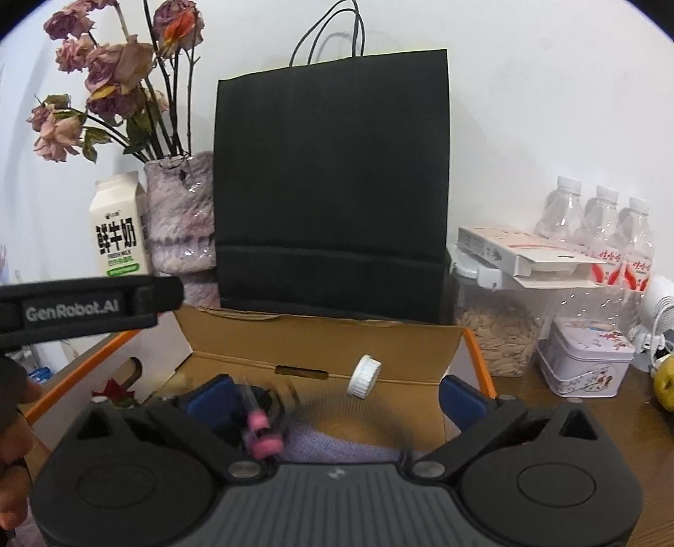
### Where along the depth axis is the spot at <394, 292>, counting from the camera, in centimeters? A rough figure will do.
30 cm

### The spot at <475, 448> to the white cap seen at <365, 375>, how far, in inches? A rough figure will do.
8 in

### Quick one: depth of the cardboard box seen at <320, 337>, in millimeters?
304 mm

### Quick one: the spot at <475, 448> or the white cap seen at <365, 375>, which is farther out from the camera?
the white cap seen at <365, 375>

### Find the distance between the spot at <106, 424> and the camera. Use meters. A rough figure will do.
0.06 m

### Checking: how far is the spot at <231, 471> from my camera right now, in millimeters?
54 mm

